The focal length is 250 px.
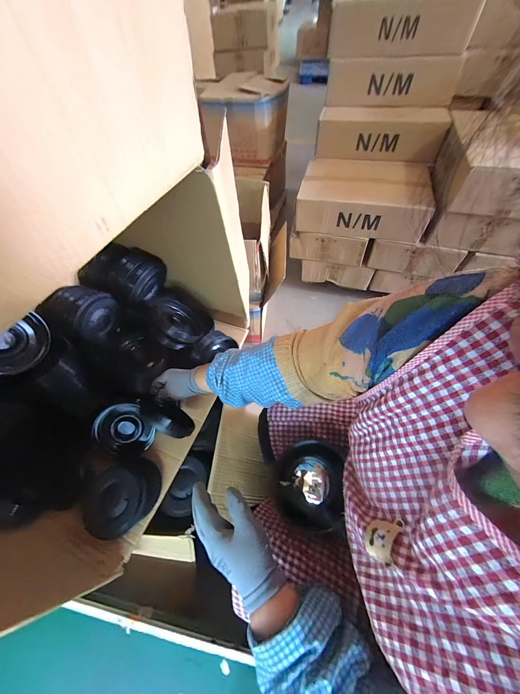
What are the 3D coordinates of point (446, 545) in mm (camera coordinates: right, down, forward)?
(134, 142, 179)

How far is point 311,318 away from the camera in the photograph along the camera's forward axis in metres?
1.741

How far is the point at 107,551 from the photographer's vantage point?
1.536ft

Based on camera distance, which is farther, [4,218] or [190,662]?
[190,662]

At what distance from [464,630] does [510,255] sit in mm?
1726

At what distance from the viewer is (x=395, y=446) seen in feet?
0.837

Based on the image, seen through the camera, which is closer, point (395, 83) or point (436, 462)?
point (436, 462)

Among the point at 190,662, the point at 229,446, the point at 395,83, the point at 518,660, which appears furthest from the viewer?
the point at 395,83

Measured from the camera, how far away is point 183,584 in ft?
1.897

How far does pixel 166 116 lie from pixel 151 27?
64 millimetres

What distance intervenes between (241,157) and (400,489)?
2362 millimetres

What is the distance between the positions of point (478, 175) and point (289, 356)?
1.328 meters

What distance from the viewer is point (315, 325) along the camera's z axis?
1723 mm

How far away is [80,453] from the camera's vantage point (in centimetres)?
53.8

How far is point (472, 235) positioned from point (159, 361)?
1594 mm

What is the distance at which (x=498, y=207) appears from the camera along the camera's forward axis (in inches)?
44.92

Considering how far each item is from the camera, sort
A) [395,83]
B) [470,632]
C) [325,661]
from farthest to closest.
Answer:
[395,83] > [325,661] > [470,632]

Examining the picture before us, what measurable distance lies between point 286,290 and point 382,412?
1.551 meters

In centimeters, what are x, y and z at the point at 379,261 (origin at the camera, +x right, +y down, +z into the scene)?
(71.6, -51.4, 149.0)

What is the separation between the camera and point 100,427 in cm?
55.4

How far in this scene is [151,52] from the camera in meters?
0.227

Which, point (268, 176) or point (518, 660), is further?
point (268, 176)

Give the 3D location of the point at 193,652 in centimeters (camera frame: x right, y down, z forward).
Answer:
(-10.4, 47.6, 38.7)
